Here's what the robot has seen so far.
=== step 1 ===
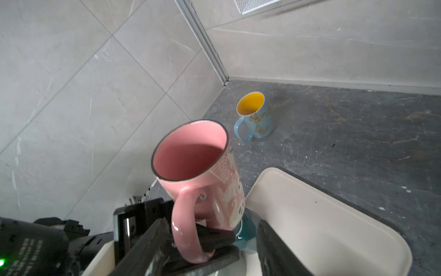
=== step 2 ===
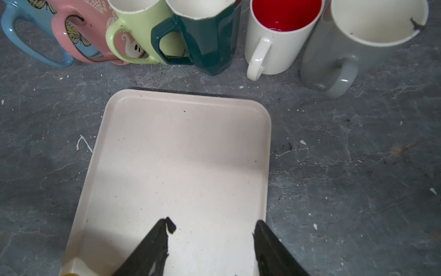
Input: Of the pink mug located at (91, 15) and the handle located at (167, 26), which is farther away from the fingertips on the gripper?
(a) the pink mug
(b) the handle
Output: a
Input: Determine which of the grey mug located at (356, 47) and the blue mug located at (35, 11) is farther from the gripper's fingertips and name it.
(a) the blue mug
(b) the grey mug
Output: a
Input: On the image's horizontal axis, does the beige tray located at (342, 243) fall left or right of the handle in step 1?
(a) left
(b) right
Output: b
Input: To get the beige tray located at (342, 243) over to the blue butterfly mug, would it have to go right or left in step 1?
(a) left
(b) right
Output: a
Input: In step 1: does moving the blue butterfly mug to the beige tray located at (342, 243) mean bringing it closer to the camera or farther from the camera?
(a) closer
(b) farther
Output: a
